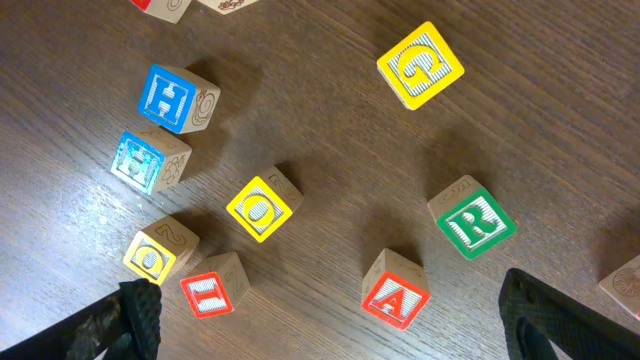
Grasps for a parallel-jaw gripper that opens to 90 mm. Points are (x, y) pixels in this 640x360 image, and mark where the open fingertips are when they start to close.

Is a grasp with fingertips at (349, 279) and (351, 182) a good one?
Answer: No

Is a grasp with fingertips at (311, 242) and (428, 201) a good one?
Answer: No

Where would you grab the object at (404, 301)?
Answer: [[342, 305], [456, 266]]

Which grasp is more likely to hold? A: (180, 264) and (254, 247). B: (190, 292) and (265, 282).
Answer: B

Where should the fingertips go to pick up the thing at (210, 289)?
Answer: [[224, 242], [250, 303]]

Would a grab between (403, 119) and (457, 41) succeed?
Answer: Yes

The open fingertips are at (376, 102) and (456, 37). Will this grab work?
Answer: Yes

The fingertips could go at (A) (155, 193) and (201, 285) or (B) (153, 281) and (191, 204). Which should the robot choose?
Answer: B

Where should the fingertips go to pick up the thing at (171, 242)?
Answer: [[168, 281], [178, 203]]

